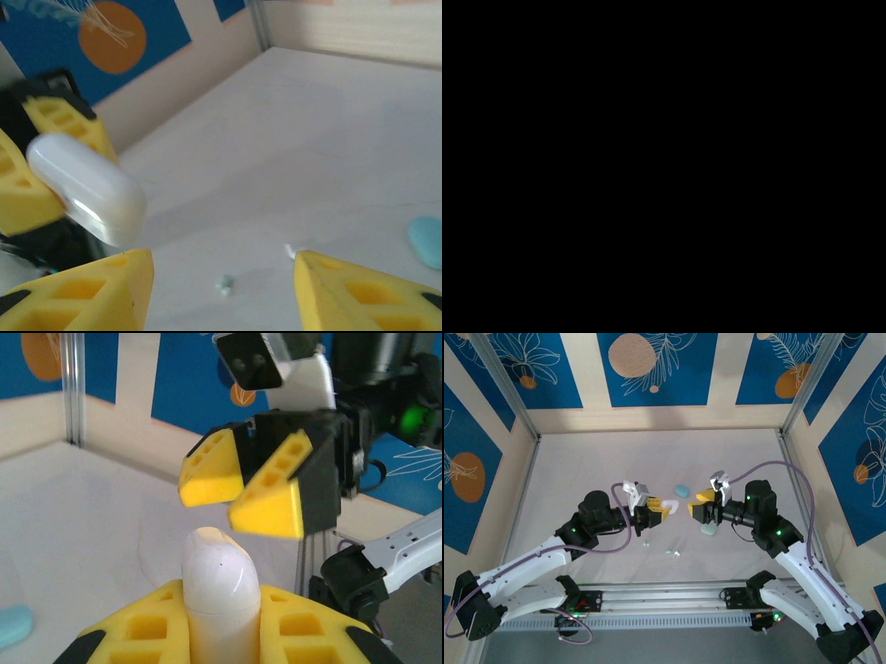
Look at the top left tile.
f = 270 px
Question: farther from camera: the pale green earbud located at [224, 283] or the white case located at [86, 186]?
Answer: the pale green earbud

Question: What's the distance to the spot at pixel [218, 44] from the camera position?
Answer: approx. 82.2 centimeters

Question: How far away does the spot at pixel [367, 161] sit from the point where this was shot?
Answer: approx. 43.8 centimeters

Question: Depth estimate for the spot at pixel [118, 280], please.
Answer: approx. 6.8 centimeters

Question: Which one's further back, the spot at pixel [133, 315] or the spot at pixel [326, 49]?
Answer: the spot at pixel [326, 49]

Question: Let me know the depth of the spot at pixel [348, 42].
Answer: approx. 66.1 centimeters

